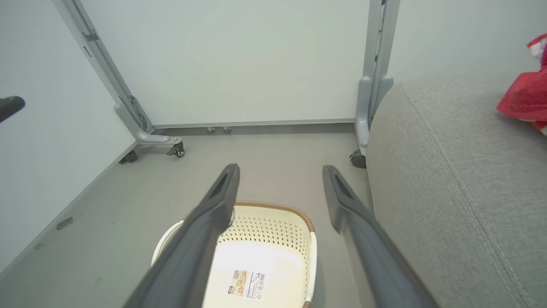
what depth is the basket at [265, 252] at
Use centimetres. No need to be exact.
about 53 centimetres
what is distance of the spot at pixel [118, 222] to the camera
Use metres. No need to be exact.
about 0.70 metres
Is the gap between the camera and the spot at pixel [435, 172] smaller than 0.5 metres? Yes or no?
yes
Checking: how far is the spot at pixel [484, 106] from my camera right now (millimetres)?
about 287 millimetres
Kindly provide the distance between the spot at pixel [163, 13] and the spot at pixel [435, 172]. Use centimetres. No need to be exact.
about 86 centimetres
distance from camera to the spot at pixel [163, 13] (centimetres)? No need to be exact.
about 68 centimetres
